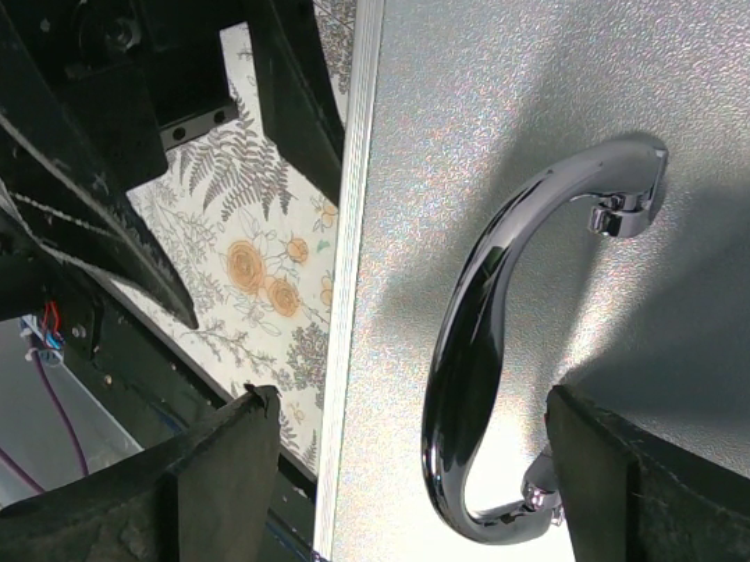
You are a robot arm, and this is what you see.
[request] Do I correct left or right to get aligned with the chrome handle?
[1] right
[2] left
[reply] [1]
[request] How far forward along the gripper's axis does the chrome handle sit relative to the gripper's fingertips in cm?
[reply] 1.6 centimetres
